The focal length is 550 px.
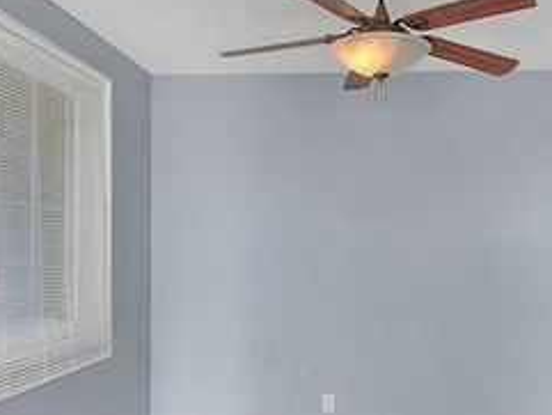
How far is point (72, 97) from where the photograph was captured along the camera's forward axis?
3264 mm

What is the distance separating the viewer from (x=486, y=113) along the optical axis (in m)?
3.37

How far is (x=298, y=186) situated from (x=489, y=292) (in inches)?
55.7

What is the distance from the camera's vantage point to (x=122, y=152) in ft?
12.0

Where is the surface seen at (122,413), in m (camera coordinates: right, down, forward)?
(-0.82, 1.22, 3.53)

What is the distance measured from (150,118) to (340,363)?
2.02 metres

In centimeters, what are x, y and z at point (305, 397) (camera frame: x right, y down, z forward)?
(24, 125, 359)

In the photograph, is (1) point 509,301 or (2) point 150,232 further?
(2) point 150,232

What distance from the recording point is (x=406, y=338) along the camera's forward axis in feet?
11.2

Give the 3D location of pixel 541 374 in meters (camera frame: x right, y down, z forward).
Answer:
(1.70, 1.07, 3.14)

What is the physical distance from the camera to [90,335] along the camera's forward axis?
3.25 m

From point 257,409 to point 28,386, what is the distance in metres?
1.45

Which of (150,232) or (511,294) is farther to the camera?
(150,232)

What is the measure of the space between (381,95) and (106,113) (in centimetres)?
158

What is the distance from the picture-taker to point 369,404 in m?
3.47

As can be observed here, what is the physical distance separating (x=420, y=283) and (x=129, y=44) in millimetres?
2199

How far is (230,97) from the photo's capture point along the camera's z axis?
3862 millimetres

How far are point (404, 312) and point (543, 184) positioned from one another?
1.23m

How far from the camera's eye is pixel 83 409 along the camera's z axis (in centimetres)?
314

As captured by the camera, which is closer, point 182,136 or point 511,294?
point 511,294

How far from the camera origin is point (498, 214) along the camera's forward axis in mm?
3301
